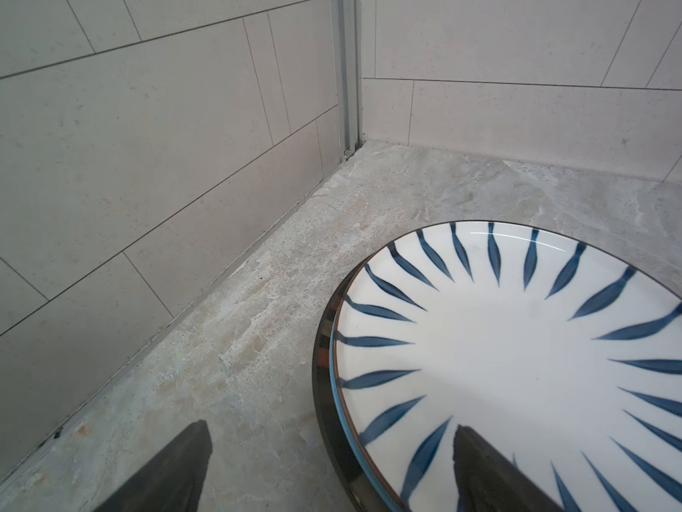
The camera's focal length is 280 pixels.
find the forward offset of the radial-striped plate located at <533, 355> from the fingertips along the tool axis 6.5 centimeters or so.
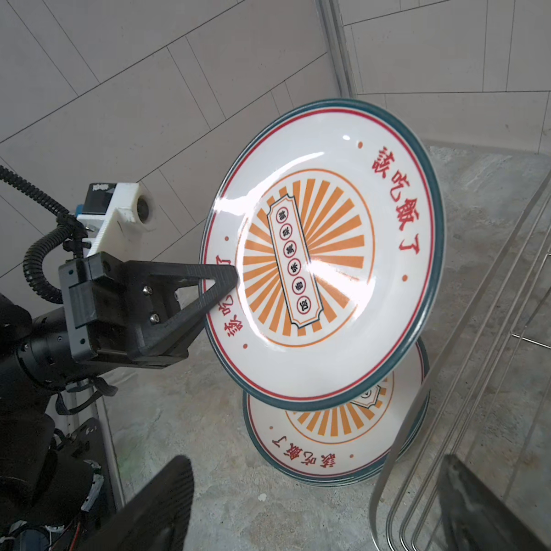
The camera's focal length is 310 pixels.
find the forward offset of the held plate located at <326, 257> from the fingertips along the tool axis 12.4 centimeters or so.
